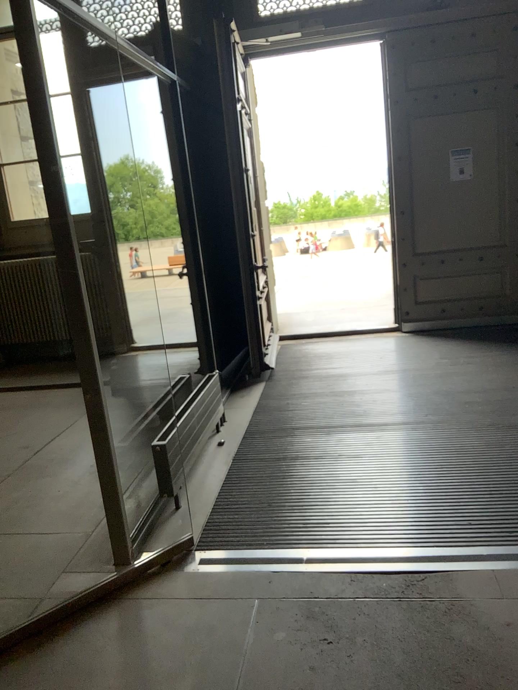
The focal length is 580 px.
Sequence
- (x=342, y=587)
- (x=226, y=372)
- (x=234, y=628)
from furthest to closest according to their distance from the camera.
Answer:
(x=226, y=372)
(x=342, y=587)
(x=234, y=628)

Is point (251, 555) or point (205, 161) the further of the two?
point (205, 161)

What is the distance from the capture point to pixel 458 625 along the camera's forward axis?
6.42 ft

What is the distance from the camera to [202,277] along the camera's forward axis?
13.6 ft

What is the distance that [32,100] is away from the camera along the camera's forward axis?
212 centimetres

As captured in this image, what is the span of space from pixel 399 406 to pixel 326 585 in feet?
6.45

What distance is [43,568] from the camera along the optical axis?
2549 mm

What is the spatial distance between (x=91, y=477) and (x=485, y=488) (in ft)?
7.20

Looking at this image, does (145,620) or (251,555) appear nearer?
(145,620)

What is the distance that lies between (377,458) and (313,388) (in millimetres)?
1398

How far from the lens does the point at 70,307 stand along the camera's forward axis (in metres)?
2.30

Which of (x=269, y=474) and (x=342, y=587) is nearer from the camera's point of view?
(x=342, y=587)

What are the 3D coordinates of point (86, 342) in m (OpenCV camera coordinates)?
(-0.70, 0.00, 2.31)

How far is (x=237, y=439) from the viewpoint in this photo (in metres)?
3.77

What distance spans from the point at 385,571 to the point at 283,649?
552 millimetres

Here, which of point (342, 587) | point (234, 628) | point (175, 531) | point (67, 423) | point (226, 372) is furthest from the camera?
point (226, 372)

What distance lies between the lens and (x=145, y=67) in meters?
3.17

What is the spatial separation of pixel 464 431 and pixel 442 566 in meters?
1.35

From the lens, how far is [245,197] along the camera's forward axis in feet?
15.5

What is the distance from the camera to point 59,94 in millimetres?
2154

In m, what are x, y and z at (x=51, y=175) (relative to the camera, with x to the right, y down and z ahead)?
(-0.78, -0.63, 2.17)

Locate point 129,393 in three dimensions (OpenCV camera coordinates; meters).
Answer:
(-1.08, 0.42, 4.76)

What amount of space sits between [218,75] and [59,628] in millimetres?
3845
